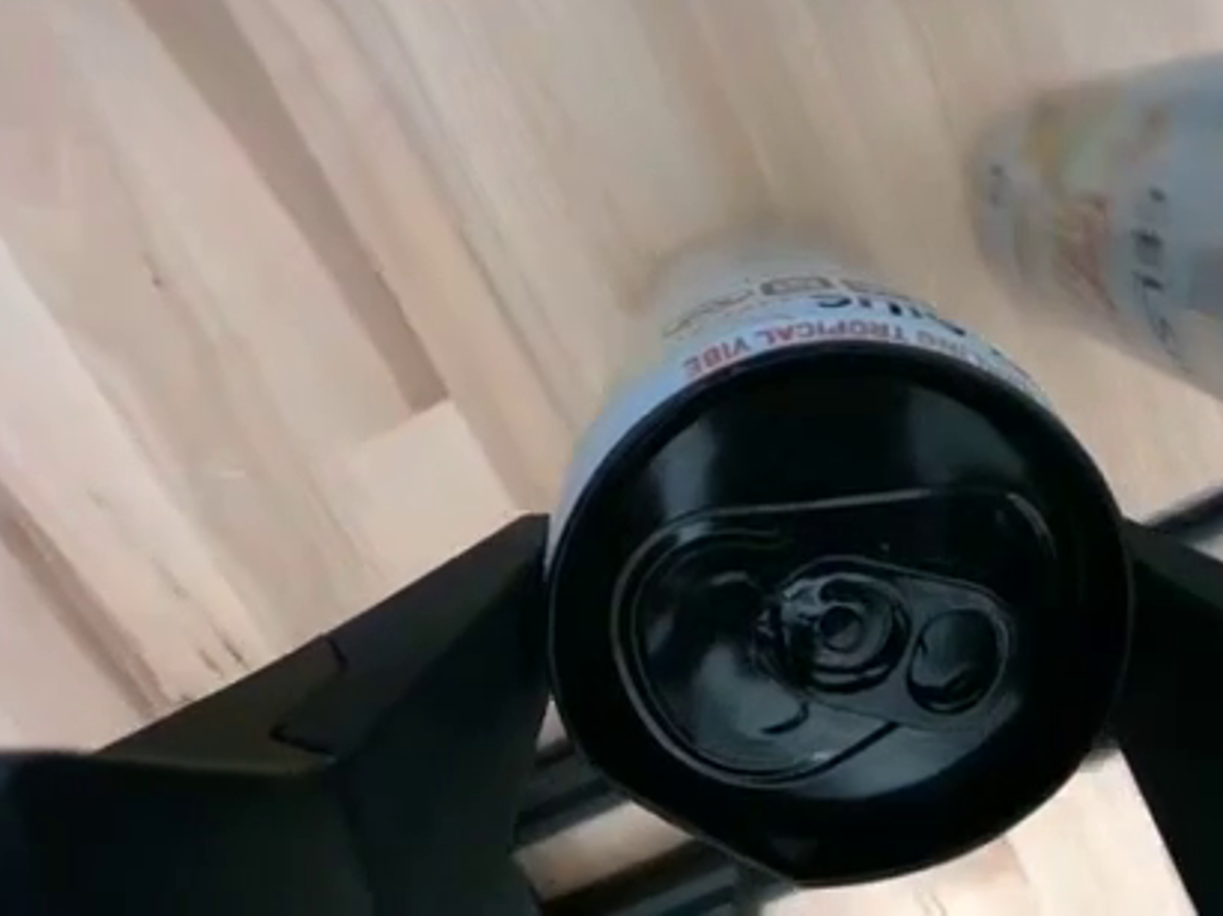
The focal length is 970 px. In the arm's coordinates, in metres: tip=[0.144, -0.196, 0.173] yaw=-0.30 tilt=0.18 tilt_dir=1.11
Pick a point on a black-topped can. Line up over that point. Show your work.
Black-topped can: at (836, 601)
Spot straight below the gripper: (833, 545)
Offset right in the picture ~ -0.002 m
Offset up in the picture ~ 0.000 m
Picture right, in the arm's axes = (cos(yaw), sin(yaw)) = (cos(-0.30), sin(-0.30)) = (0.955, -0.296)
Picture up, in the arm's axes = (-sin(yaw), cos(yaw)) = (0.296, 0.955)
Move = offset right * picture right + offset up * picture up = -0.002 * (0.955, -0.296) + 0.000 * (0.296, 0.955) = (-0.002, 0.001) m
Target = tip + move = (0.144, -0.196) + (-0.002, 0.001) = (0.142, -0.195) m
Distance to move = sqrt((-0.002)**2 + 0.001**2) = 0.002 m
Lined up before the move (within 0.02 m)? 0.002 < 0.02, so yes
